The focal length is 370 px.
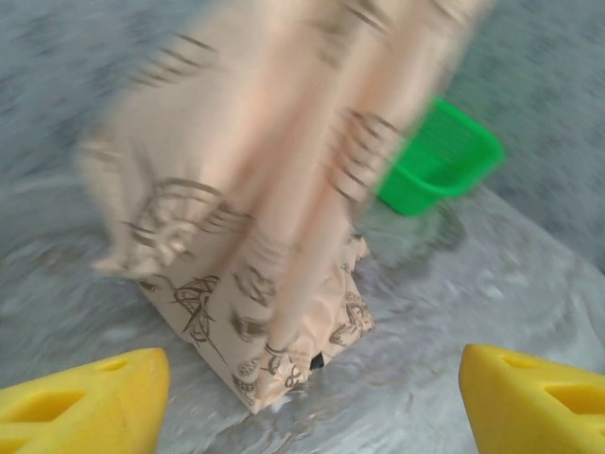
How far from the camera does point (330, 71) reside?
0.555 feet

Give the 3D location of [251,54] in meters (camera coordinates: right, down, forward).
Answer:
(-0.026, -0.081, 0.172)

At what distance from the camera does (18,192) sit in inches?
18.11

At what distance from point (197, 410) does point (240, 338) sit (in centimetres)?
13.8

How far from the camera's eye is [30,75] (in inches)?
16.88

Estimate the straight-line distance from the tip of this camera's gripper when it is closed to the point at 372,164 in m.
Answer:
0.116

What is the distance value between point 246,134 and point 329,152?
0.042 metres

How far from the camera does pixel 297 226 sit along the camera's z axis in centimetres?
20.3

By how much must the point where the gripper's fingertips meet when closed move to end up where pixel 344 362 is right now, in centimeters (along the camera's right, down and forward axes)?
(4.1, 11.8, 32.7)

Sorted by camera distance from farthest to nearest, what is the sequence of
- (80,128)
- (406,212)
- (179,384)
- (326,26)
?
(406,212)
(80,128)
(179,384)
(326,26)

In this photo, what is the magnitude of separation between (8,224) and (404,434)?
50.4cm

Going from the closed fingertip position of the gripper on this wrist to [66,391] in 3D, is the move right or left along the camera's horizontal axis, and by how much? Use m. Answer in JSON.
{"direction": "left", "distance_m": 0.048}

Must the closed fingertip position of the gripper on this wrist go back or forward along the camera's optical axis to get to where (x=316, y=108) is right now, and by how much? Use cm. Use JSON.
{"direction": "forward", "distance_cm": 8.2}

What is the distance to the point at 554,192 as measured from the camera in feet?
2.366

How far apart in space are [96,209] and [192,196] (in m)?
0.360

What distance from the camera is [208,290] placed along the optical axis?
0.906ft

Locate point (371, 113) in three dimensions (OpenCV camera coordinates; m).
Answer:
(0.030, -0.054, 0.176)

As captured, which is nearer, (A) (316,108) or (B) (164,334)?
(A) (316,108)

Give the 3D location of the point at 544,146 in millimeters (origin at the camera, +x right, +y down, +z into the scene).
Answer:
(454, -156, 703)

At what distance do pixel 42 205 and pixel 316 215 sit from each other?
1.378 ft

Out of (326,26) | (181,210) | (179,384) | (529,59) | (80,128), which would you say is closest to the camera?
(326,26)

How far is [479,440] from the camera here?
0.278 ft

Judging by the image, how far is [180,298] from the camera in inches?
11.86

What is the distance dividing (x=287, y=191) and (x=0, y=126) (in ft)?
1.478

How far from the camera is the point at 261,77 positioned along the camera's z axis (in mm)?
176

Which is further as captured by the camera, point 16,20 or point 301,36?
point 16,20

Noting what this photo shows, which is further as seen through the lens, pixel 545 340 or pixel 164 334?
pixel 545 340
